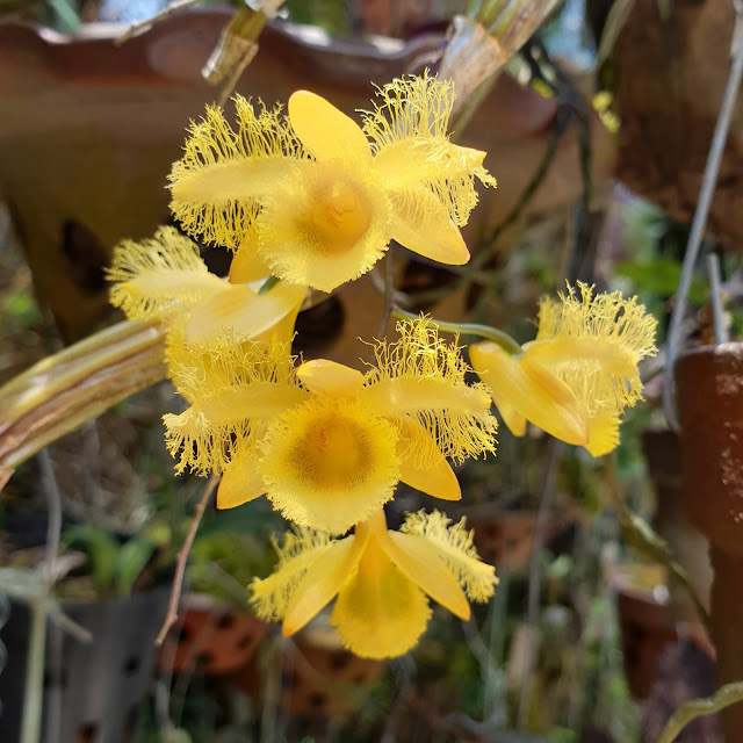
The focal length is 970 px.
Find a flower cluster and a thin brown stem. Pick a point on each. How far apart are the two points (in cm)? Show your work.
Flower cluster: pixel (337, 409), depth ≈ 13.0 cm
Thin brown stem: pixel (184, 558), depth ≈ 14.9 cm
Gap across the image ≈ 3.4 cm
Depth gap = 14.9 - 13.0 = 1.9 cm
Total distance = sqrt(gap across the image^2 + depth gap^2) = sqrt(3.4^2 + 1.9^2) = 3.9 cm
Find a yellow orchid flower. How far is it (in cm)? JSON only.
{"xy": [329, 425], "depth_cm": 13.2}
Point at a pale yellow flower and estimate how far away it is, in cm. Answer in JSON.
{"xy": [330, 184], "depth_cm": 12.8}
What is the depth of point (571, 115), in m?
0.200
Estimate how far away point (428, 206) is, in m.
0.128
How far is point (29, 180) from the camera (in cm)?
19.3
